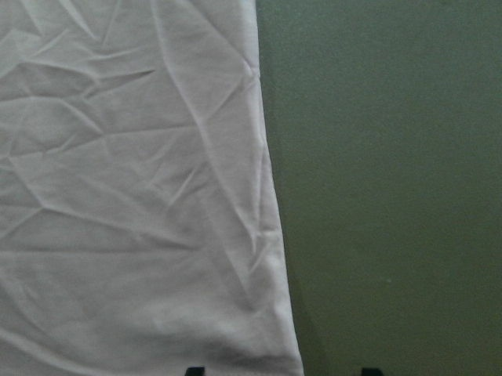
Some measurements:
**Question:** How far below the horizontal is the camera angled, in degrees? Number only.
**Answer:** 85

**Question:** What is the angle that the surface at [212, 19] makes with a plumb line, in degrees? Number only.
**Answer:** 90

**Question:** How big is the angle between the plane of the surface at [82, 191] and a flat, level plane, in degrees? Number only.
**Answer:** 0

